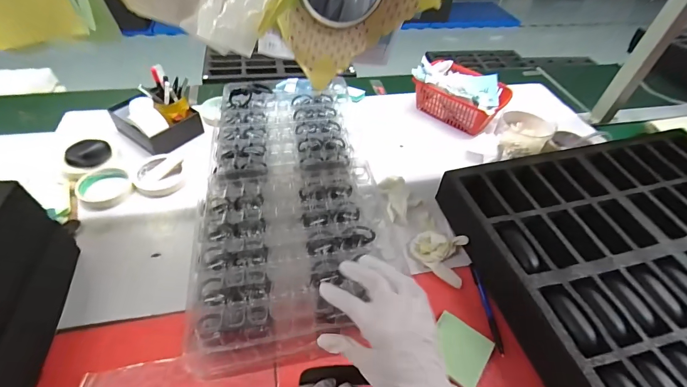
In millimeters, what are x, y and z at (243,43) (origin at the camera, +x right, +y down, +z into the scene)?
(-69, -104, 232)

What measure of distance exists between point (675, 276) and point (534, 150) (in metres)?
0.33

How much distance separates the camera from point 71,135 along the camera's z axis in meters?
0.70

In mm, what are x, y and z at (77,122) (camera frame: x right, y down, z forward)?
(-579, -155, 727)

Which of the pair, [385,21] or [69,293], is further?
[69,293]

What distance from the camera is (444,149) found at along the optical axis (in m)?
0.79

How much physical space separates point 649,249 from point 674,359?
0.18 m

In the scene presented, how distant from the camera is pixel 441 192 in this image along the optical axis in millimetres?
606

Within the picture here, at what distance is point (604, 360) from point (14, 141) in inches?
41.97

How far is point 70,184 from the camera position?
2.011 ft

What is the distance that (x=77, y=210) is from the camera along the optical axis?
58.5 centimetres

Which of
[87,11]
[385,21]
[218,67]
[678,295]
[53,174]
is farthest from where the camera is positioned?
[218,67]

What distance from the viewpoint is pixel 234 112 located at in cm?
65.9

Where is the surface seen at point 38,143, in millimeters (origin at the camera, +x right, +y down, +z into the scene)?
(-619, -102, 679)

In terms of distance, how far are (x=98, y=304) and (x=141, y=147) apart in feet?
1.04

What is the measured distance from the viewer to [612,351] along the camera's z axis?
40.1 centimetres

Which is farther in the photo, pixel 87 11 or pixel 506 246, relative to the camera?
pixel 506 246

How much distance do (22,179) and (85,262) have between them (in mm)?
228

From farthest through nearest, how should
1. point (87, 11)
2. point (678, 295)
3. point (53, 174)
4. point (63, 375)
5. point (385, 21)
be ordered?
point (53, 174) → point (678, 295) → point (63, 375) → point (385, 21) → point (87, 11)

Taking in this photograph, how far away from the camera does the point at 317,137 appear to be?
2.055 ft

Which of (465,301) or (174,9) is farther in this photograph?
(465,301)

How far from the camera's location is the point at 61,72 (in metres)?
1.21

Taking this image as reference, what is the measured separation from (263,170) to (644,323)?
1.916 ft
